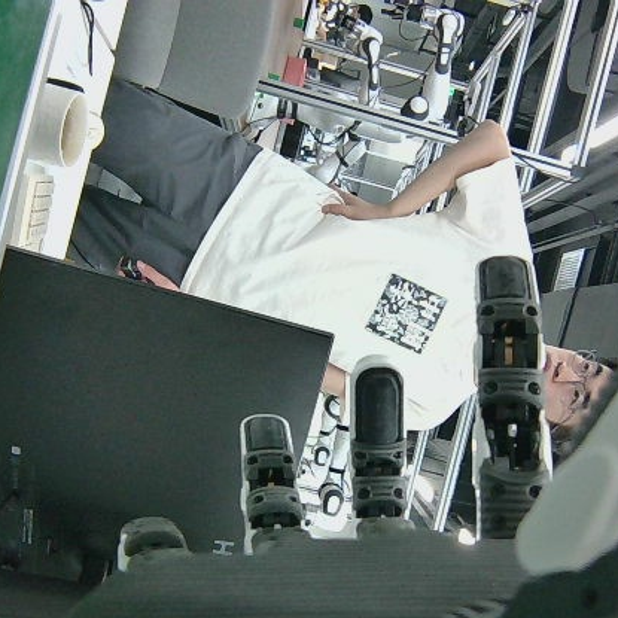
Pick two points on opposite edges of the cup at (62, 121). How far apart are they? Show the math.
Physical size ≈ 9.2 cm
Opposite edges: (54, 164), (69, 84)
Size in pixels = √((69 - 54)² + (164 - 84)²) = 81 px
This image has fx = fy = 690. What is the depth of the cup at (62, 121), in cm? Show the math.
Depth = focal length · physical size / size in pixels = 690 · 9.2 / 81 = 78.4 cm
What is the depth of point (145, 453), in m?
0.595
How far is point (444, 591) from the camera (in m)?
0.087
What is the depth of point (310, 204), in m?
1.537
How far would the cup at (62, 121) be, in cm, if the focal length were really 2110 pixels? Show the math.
Depth = focal length · physical size / size in pixels = 2110 · 9.2 / 81 = 239.7 cm
